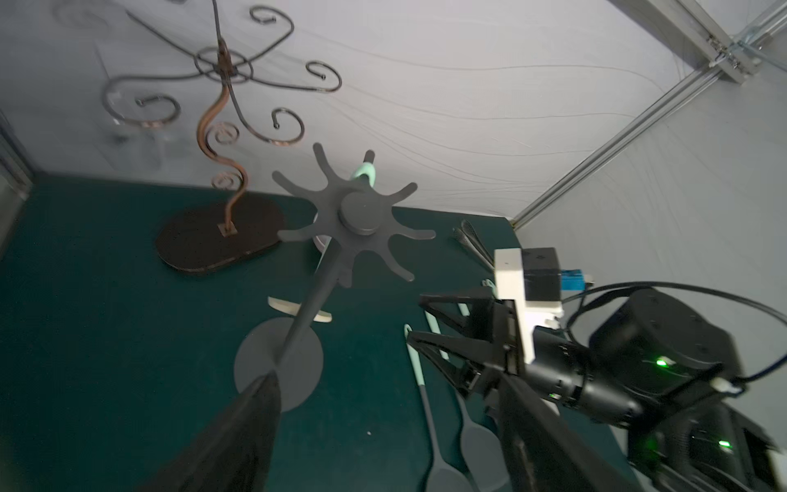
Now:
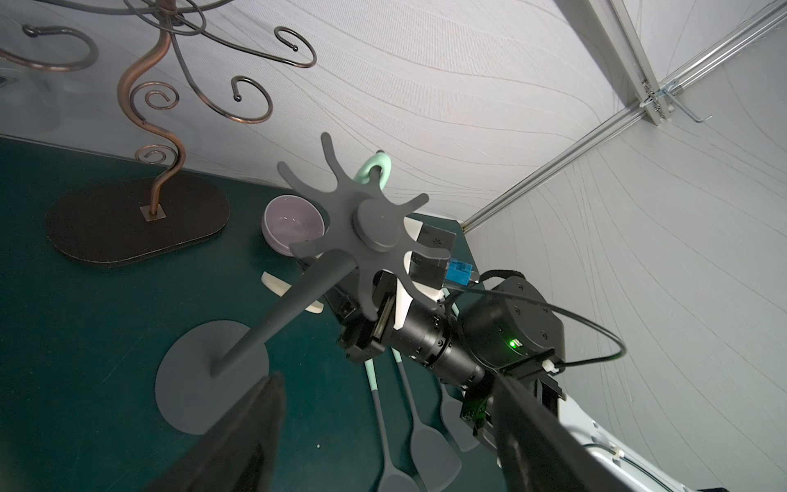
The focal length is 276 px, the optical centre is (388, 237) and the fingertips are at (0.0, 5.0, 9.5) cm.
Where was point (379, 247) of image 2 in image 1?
[361, 231]
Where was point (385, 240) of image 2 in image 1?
[366, 224]
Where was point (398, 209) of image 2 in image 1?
[385, 199]
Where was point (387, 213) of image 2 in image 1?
[371, 203]
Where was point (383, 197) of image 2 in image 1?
[370, 190]
